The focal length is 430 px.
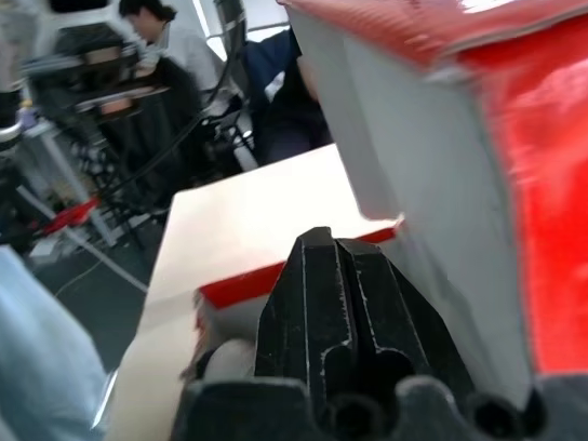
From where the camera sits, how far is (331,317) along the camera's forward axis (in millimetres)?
66

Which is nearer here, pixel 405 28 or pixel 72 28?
pixel 405 28

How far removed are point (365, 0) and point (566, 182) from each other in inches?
3.14

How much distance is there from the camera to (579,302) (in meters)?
0.096

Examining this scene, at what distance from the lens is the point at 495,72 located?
62 mm

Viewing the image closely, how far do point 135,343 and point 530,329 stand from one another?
1.377 feet

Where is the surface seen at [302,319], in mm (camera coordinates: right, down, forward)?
(1, 15, 66)

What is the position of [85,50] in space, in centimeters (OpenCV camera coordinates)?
(-12.5, -10.2, 25.8)

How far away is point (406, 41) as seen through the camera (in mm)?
75

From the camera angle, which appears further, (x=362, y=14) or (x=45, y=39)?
(x=45, y=39)

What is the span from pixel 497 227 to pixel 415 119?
0.154 feet

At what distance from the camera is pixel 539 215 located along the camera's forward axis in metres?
0.083

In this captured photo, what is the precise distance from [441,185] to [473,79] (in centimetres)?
6.6

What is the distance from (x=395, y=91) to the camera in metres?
0.134

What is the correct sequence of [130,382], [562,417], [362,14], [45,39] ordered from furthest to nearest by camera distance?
[130,382], [45,39], [362,14], [562,417]

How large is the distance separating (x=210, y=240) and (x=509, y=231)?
1.502 ft

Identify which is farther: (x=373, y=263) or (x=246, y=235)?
(x=246, y=235)

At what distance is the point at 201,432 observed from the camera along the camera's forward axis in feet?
0.154

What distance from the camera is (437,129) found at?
0.353ft

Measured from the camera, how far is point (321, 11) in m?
0.136

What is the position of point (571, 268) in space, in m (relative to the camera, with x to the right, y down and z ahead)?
(0.061, 0.010, 0.091)

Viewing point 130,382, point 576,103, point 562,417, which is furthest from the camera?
point 130,382
